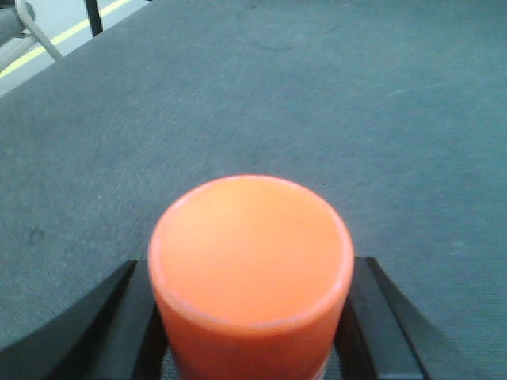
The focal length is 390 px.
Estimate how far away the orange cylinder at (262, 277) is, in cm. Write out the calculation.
True size ≈ 4.1 cm
Edge pixels: (150, 277), (351, 277)
Apparent size = 351 - 150 = 201 px
Depth = focal length · true size / apparent size = 390 · 4.1 / 201 = 8.0 cm
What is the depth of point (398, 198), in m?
0.269
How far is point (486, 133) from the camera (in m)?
0.264
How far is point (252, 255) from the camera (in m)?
0.083
